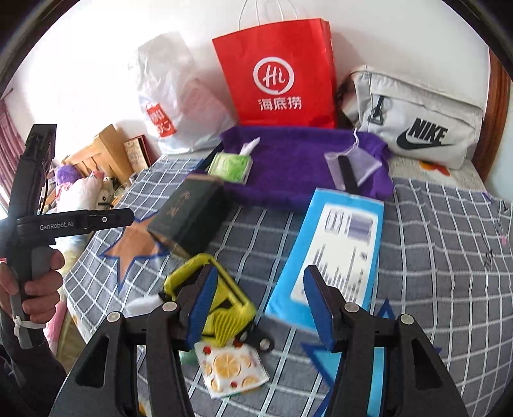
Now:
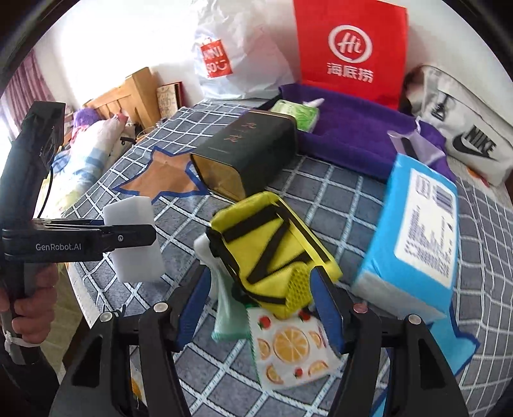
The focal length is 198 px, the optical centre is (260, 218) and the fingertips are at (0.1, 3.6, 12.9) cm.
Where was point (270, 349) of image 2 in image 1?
[211, 369]
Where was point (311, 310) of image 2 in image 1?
[242, 340]
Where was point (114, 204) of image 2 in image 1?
[103, 268]
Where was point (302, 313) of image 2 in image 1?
[236, 342]
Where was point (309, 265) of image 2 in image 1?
[229, 309]
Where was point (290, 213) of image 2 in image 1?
[218, 269]
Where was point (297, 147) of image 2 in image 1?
[231, 202]
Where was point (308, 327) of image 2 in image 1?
[240, 352]
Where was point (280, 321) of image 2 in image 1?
[218, 349]
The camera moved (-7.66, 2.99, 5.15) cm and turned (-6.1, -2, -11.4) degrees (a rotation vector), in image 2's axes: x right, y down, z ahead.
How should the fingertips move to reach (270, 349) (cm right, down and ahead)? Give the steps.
Match in image 1: (211, 369)
Lens distortion: too large to triangulate
Depth by eye ~ 11.6 cm
Right of the camera ~ 0.7 cm
Down from the camera ~ 9.2 cm
From the fingertips = (right, down, depth) - fingertips = (0.7, 9.2, 11.6) - (0.1, 3.6, 12.9) = (0.6, 5.6, -1.3) cm
Between the fingers? no
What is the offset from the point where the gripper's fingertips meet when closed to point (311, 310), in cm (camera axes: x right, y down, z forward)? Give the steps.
Match in image 1: (242, 340)
Lens distortion: too large to triangulate
Depth by eye ~ 14.2 cm
Right of the camera ~ 4.1 cm
Down from the camera ~ 7.4 cm
From the fingertips = (right, down, depth) - fingertips = (4.1, 7.4, 14.2) - (0.1, 3.6, 12.9) = (4.0, 3.8, 1.3) cm
Between the fingers? no
